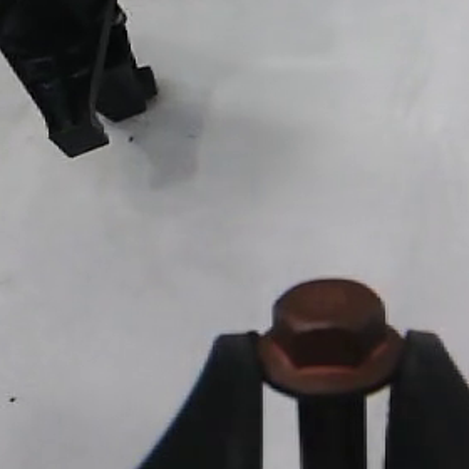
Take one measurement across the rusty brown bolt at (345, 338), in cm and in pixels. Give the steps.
Physical size ≈ 1.8 cm
Endpoints: (262, 338), (401, 338)
Apparent size = 401 - 262 = 139 px
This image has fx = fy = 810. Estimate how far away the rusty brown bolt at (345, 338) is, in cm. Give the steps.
Depth = focal length × physical size / apparent size = 810 × 1.8 / 139 = 10.5 cm
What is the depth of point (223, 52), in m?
0.51
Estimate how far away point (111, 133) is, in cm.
46.9
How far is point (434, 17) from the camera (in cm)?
51.8
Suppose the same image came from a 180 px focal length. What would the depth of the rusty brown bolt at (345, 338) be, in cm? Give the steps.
Depth = focal length × physical size / apparent size = 180 × 1.8 / 139 = 2.3 cm
